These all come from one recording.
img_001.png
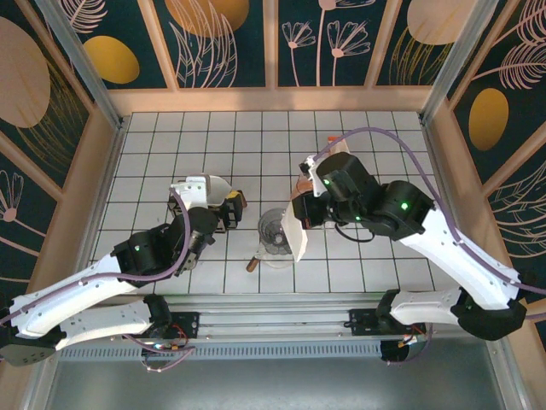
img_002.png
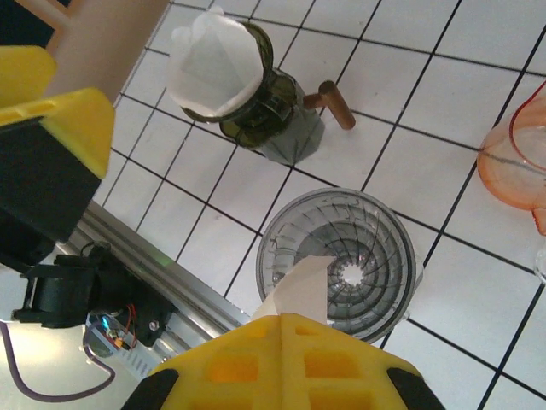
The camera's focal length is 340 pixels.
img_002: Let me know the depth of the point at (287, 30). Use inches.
~20.2 inches
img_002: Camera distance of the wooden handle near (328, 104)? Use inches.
~14.6 inches
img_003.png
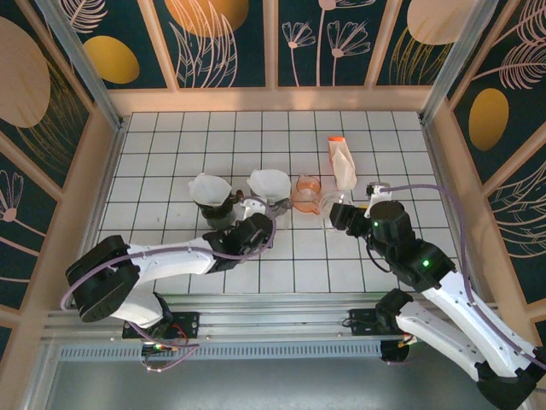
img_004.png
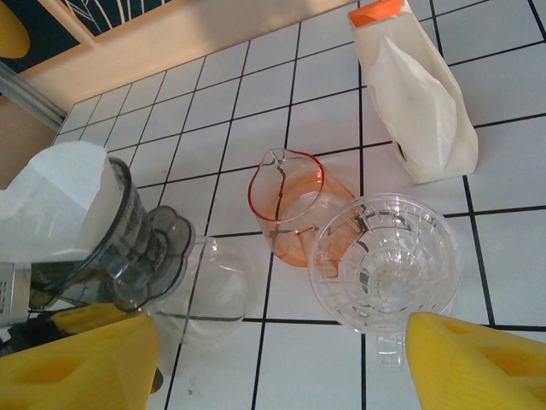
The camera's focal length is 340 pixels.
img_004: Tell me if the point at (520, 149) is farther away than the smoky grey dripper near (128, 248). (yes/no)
yes
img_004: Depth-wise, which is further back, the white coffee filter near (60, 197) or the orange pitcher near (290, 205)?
the orange pitcher
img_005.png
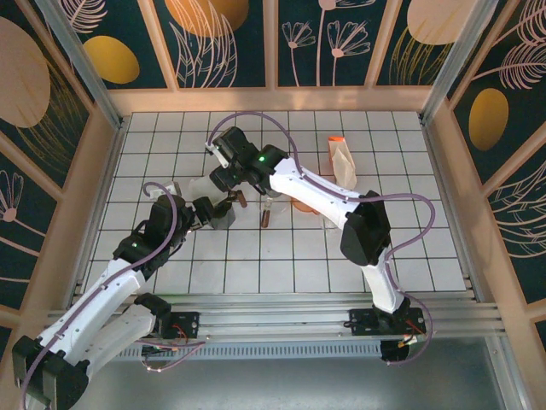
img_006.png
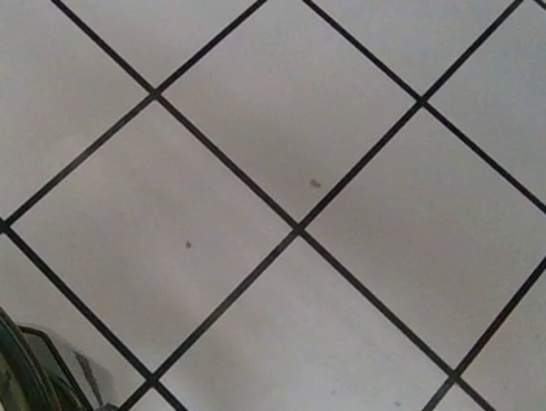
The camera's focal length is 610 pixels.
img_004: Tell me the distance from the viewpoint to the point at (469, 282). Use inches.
~11.1 inches
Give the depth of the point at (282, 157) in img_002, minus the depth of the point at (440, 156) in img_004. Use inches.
5.0 inches
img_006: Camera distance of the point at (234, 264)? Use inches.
~11.5 inches
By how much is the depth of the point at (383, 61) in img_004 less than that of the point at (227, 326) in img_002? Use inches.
5.8 inches
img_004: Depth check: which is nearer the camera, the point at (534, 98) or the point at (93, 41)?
the point at (534, 98)
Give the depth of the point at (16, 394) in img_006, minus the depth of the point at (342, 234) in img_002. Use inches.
-6.3 inches
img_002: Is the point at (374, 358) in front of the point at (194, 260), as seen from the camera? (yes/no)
yes
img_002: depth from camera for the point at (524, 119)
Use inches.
~13.9 inches
